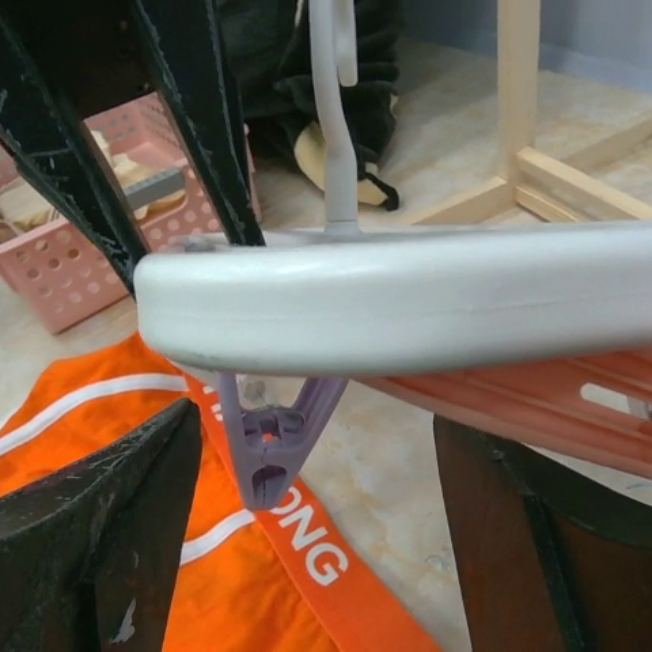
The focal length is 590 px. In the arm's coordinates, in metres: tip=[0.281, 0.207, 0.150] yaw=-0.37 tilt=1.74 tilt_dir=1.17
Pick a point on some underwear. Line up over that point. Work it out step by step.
Underwear: at (279, 591)
Going straight down, the gripper lands at: (321, 410)
Gap right in the picture: about -0.043 m
Gap up in the picture: about 0.021 m (measured in the arm's xy plane; from this camera angle, the point appears below the landing spot)
Picture right, in the arm's axes = (cos(yaw), sin(yaw)) = (cos(-0.37), sin(-0.37)) = (0.932, -0.362)
Picture up, in the arm's axes = (-sin(yaw), cos(yaw)) = (0.362, 0.932)
Move = gap right * picture right + gap up * picture up = -0.043 * (0.932, -0.362) + 0.021 * (0.362, 0.932) = (-0.032, 0.035) m
Goal = tip + move = (0.281, 0.207) + (-0.032, 0.035) = (0.249, 0.242) m
Distance to move = sqrt((-0.032)^2 + 0.035^2) = 0.047 m
Lined up before the move (within 0.02 m)? 0.047 >= 0.02, so no
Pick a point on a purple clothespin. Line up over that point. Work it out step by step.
Purple clothespin: at (275, 431)
Going straight down, the gripper lands at: (321, 410)
Gap right in the picture: about -0.010 m
Gap up in the picture: about -0.007 m
Picture right, in the arm's axes = (cos(yaw), sin(yaw)) = (cos(-0.37), sin(-0.37)) = (0.932, -0.362)
Picture up, in the arm's axes = (-sin(yaw), cos(yaw)) = (0.362, 0.932)
Move = gap right * picture right + gap up * picture up = -0.010 * (0.932, -0.362) + (-0.007) * (0.362, 0.932) = (-0.012, -0.003) m
Goal = tip + move = (0.281, 0.207) + (-0.012, -0.003) = (0.269, 0.204) m
Distance to move = sqrt((-0.012)^2 + (-0.003)^2) = 0.012 m
Lined up before the move (within 0.02 m)? 0.012 < 0.02, so yes
